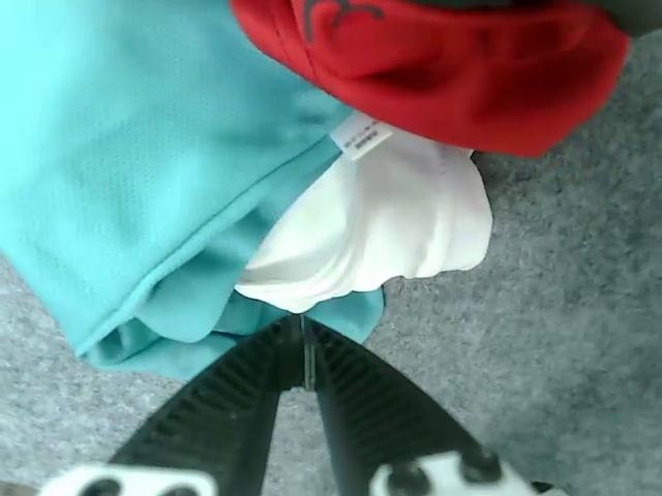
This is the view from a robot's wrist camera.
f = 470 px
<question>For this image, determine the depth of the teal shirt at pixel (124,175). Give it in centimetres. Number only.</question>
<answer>12.4</answer>
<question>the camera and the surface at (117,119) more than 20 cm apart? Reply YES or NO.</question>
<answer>NO</answer>
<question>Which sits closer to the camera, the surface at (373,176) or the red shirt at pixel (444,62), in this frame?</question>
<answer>red shirt at pixel (444,62)</answer>
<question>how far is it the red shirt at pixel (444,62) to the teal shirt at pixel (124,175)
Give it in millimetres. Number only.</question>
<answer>88</answer>
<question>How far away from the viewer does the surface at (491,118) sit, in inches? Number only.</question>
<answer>5.1</answer>
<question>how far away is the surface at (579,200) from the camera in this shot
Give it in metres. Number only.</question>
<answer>0.203</answer>
